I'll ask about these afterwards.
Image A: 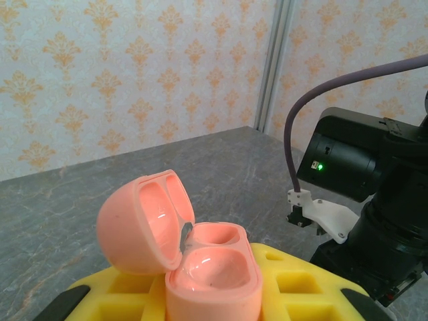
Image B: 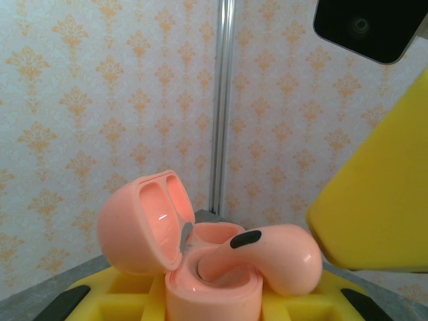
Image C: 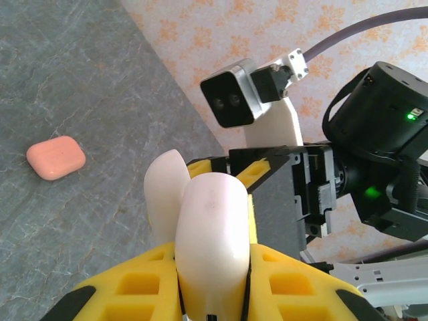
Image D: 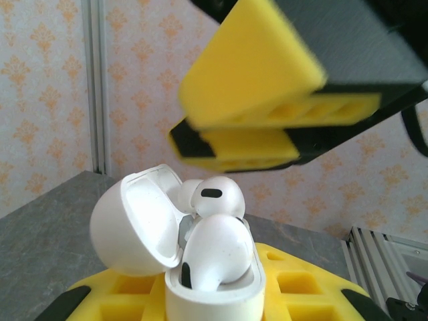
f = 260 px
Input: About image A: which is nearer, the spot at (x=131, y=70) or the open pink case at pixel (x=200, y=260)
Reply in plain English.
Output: Of the spot at (x=131, y=70) and the open pink case at pixel (x=200, y=260), the camera is closer to the open pink case at pixel (x=200, y=260).
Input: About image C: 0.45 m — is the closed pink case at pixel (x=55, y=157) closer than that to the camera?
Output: Yes
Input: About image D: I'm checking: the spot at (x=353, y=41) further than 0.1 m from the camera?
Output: No
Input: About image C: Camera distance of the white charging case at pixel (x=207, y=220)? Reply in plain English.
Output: The white charging case at pixel (x=207, y=220) appears at a camera distance of 0.067 m.
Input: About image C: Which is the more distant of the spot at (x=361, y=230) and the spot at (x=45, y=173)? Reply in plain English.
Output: From the camera's viewpoint, the farther of the spot at (x=361, y=230) and the spot at (x=45, y=173) is the spot at (x=361, y=230).
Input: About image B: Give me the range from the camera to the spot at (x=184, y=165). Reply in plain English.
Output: Seen from the camera, the spot at (x=184, y=165) lies at a depth of 0.758 m.
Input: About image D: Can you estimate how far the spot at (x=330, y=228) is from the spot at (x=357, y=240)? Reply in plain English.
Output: From the spot at (x=357, y=240) to the spot at (x=330, y=228) it is 0.077 m.
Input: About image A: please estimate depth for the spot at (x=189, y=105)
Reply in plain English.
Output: Along the camera's viewing axis, the spot at (x=189, y=105) is 0.677 m out.
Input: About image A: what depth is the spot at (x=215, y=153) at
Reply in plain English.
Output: The spot at (x=215, y=153) appears at a camera distance of 0.654 m.
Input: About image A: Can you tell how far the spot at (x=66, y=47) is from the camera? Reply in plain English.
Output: Seen from the camera, the spot at (x=66, y=47) lies at a depth of 0.451 m.
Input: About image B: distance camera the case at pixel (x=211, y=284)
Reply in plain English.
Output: The case at pixel (x=211, y=284) appears at a camera distance of 0.060 m.
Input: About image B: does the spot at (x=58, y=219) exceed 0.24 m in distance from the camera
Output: Yes
